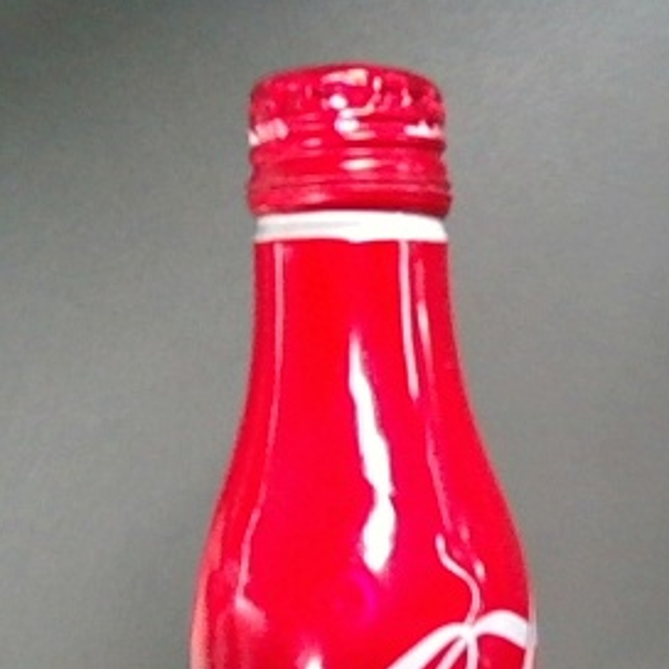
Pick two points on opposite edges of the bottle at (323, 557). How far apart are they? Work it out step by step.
Physical size ≈ 4.4 cm
Edge pixels: (205, 557), (520, 557)
Size in pixels = 520 - 205 = 315 px
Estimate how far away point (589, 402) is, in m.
0.36
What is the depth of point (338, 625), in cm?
12.0
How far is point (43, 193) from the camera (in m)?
0.33
